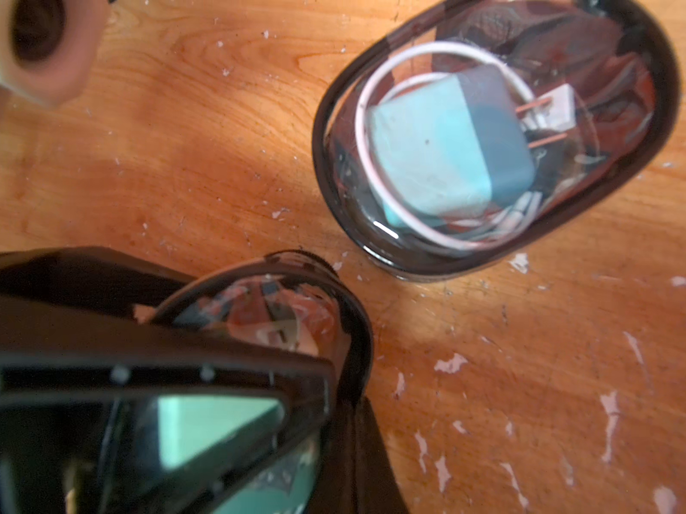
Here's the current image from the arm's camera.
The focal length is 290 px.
pixel (469, 446) depth estimate	10.2 cm
pixel (390, 404) camera range	11.1 cm
pixel (666, 420) distance from lens	8.9 cm
farther object (pixel (358, 82) | pixel (282, 84))	pixel (282, 84)
dist pixel (653, 52) to pixel (666, 420)	10.4 cm
Euclidean pixel (358, 82)–pixel (390, 404)	10.9 cm
direct distance pixel (469, 446)–pixel (282, 84)	16.6 cm
